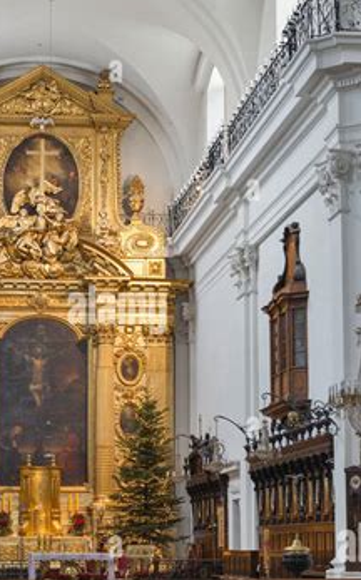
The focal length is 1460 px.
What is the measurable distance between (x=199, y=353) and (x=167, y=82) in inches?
224

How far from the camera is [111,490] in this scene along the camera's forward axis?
1173 inches

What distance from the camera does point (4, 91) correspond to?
31.5m

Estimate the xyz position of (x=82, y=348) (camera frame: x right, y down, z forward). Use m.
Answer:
(-2.06, 1.23, 30.79)

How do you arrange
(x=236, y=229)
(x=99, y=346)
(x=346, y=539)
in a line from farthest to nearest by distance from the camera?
1. (x=99, y=346)
2. (x=236, y=229)
3. (x=346, y=539)

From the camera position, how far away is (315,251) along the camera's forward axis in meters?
19.6

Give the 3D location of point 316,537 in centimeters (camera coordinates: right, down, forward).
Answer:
(175, 318, 1874)

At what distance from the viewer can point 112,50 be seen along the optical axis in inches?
1207

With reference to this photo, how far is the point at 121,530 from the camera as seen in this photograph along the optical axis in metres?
28.3

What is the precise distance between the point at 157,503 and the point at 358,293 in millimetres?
11881

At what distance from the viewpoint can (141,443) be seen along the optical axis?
28843mm

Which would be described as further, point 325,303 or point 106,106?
point 106,106

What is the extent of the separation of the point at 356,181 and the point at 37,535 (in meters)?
13.0

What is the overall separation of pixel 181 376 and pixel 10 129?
6483 millimetres

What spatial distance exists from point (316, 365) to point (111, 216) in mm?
13044

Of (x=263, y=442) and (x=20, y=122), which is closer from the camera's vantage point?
(x=263, y=442)

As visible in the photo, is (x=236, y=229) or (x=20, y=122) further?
(x=20, y=122)

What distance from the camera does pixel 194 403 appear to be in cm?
3066

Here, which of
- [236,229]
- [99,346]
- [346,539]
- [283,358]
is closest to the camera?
[346,539]

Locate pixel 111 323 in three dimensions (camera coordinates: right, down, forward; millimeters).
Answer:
(-1463, 706, 30807)

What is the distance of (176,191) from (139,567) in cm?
978

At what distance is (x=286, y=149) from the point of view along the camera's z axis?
21.3 metres

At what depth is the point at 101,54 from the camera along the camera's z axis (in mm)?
31246
